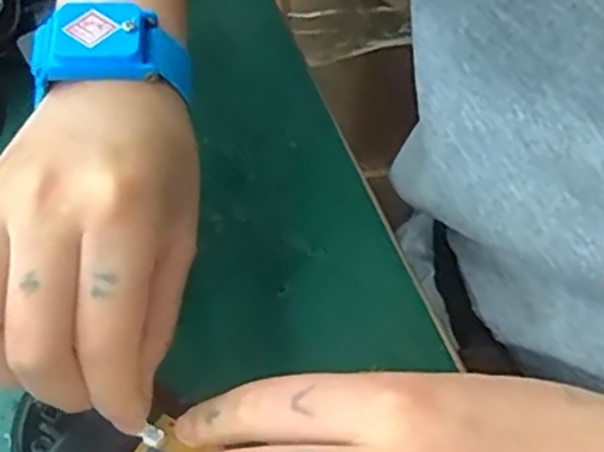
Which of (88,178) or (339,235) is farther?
(339,235)

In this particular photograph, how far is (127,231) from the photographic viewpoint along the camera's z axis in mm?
203

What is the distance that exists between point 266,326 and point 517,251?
0.324 feet

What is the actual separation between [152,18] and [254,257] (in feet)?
0.366

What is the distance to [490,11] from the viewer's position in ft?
0.823

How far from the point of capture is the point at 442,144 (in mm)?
297

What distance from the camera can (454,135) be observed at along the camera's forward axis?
11.46 inches

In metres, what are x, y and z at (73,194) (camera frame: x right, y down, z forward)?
(-0.065, -0.009, 0.201)

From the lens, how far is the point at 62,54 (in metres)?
0.242

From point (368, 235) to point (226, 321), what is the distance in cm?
7.7

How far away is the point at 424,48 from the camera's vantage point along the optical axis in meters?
0.306

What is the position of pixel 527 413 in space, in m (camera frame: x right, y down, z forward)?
(0.060, 0.051, 0.208)

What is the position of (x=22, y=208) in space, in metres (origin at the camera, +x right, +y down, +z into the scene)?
(-0.081, -0.005, 0.205)

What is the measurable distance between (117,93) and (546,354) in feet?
0.620

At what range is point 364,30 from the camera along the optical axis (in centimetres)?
52.2

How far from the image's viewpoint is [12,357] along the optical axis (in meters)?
0.196

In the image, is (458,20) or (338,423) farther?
(458,20)

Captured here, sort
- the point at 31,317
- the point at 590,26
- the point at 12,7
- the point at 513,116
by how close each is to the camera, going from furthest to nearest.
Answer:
the point at 12,7 > the point at 513,116 > the point at 590,26 > the point at 31,317

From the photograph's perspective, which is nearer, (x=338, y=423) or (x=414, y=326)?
(x=338, y=423)

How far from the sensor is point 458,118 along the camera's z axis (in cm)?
28.9

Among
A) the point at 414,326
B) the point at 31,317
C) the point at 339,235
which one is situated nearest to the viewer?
the point at 31,317

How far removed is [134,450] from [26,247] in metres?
0.086
